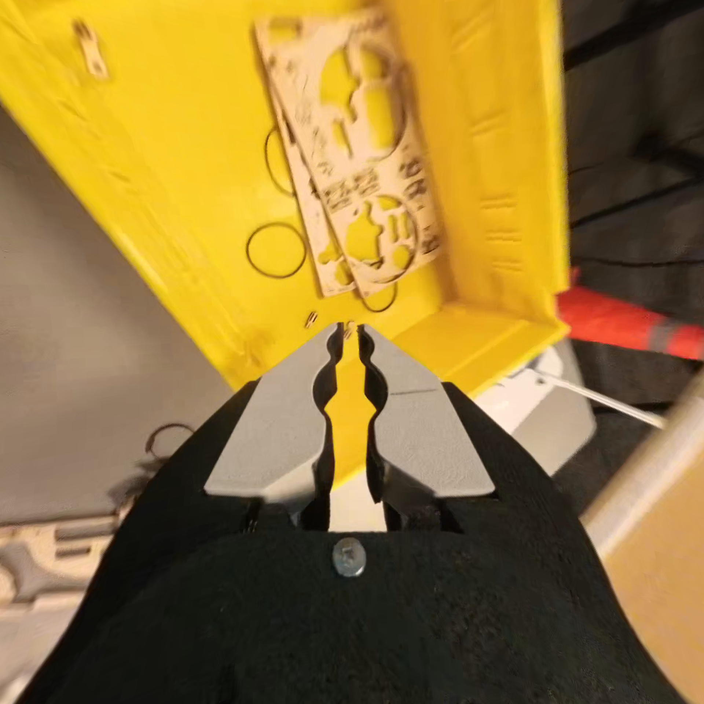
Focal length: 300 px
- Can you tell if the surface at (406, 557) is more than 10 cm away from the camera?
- no
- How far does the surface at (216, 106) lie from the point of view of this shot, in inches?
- 6.9 in
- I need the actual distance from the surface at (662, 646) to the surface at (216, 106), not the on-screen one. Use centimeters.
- 44.1 cm
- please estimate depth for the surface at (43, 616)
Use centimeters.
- 25.6 cm
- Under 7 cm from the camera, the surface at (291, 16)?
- no
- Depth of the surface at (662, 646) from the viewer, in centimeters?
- 19.2 cm
